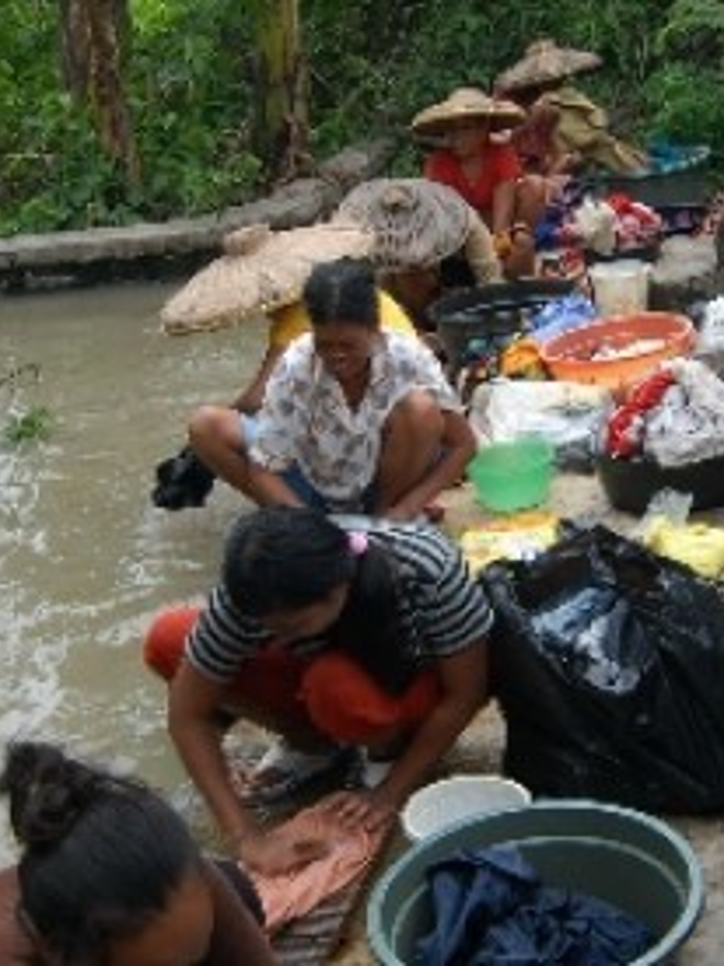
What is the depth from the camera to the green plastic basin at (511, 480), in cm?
536.7
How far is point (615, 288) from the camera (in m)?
6.71
